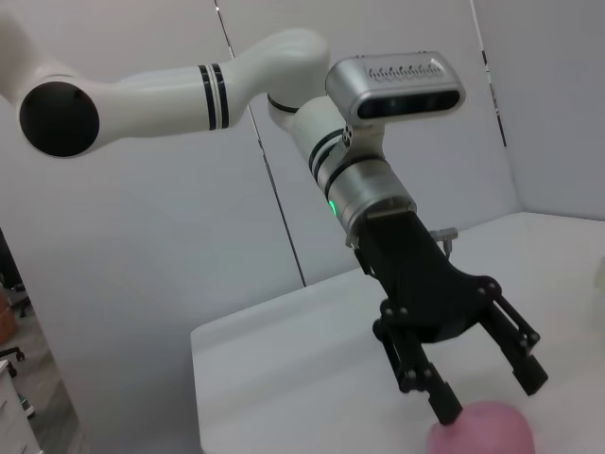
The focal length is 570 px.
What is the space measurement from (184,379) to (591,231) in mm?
649

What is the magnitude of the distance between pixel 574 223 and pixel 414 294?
546mm

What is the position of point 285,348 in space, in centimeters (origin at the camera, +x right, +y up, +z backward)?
(-2.7, -14.4, -68.4)

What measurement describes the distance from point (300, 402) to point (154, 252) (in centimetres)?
45.1

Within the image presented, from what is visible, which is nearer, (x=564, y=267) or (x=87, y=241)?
(x=564, y=267)

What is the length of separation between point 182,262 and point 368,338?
1.268ft

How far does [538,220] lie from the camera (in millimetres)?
913

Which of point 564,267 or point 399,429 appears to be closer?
point 399,429

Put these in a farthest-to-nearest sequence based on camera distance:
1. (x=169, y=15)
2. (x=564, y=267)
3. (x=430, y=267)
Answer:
1. (x=169, y=15)
2. (x=564, y=267)
3. (x=430, y=267)

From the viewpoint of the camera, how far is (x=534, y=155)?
92.6 centimetres

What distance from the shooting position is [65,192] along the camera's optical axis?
85.9cm

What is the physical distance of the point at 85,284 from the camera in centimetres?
88.1

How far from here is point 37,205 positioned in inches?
33.55

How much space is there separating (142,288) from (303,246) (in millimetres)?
267

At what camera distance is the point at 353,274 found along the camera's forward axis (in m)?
0.91

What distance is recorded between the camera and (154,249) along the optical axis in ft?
2.95

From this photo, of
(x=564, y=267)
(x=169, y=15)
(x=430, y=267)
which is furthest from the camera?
(x=169, y=15)

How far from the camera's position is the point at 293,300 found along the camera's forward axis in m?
0.87

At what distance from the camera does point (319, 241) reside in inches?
37.92

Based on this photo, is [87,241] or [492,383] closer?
[492,383]

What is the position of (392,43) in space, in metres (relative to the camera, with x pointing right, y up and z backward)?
(0.135, 0.299, -0.929)

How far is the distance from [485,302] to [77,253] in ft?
2.20

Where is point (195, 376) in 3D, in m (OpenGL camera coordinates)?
(-0.135, -0.177, -0.685)
